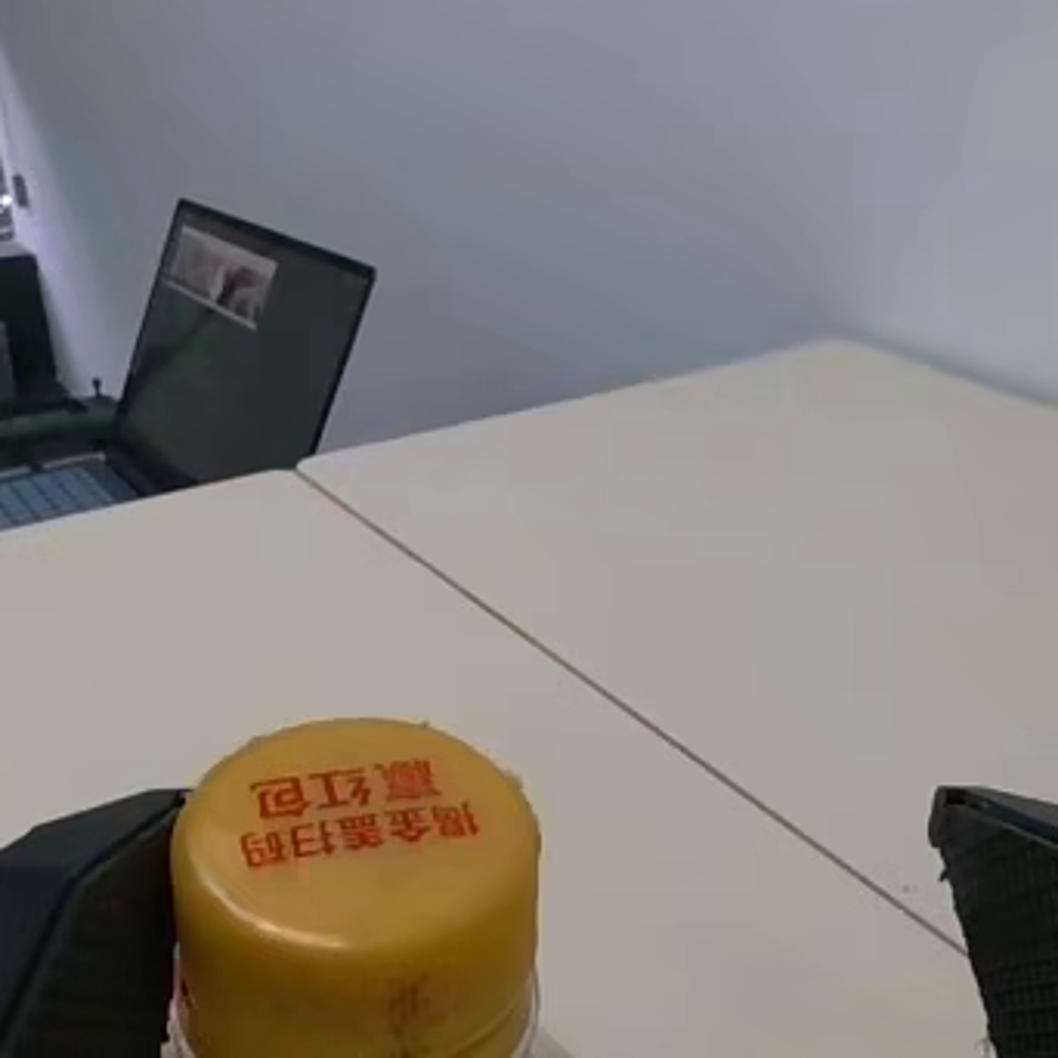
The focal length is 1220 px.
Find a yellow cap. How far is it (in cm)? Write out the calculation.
Pixel: (357, 858)
Edge pixels: (180, 926), (536, 926)
Size in the image = 536 - 180 = 356 px
True size ≈ 2.5 cm
Distance from the camera = focal length * true size / size in the image = 1220 * 2.5 / 356 = 8.6 cm
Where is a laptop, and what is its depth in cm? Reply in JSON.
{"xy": [255, 310], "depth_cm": 87.6}
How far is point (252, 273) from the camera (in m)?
0.882
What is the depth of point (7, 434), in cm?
96.7
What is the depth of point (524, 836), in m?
0.090
